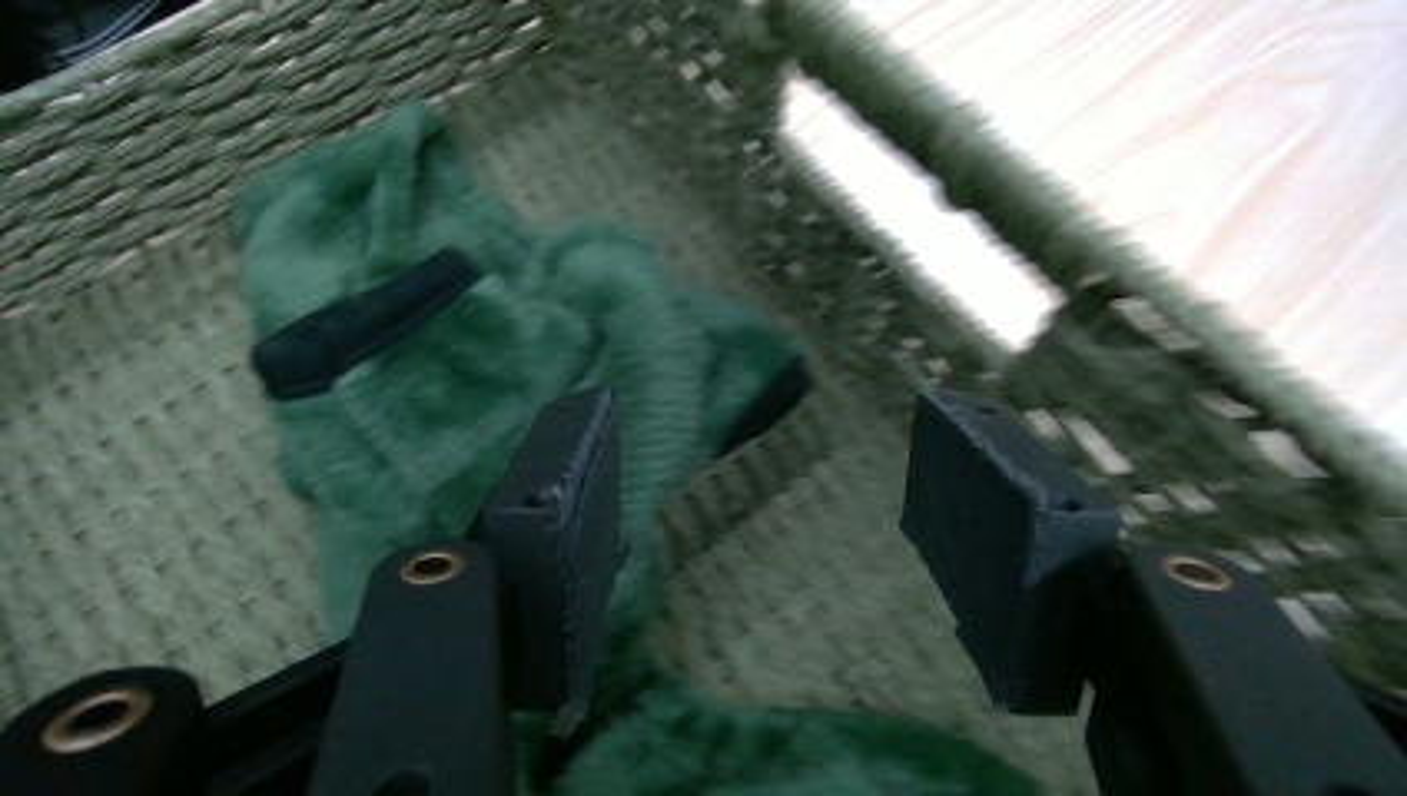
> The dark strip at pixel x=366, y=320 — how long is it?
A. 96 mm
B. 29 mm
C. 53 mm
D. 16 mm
C
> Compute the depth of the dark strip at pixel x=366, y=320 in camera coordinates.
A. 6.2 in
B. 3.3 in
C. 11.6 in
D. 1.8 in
A
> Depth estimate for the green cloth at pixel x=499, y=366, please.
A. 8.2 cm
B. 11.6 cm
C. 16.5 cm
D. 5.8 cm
C
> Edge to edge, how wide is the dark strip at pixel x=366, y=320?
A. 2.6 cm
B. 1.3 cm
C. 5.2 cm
B
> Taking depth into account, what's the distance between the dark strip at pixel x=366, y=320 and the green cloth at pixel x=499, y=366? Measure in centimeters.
3.0 cm
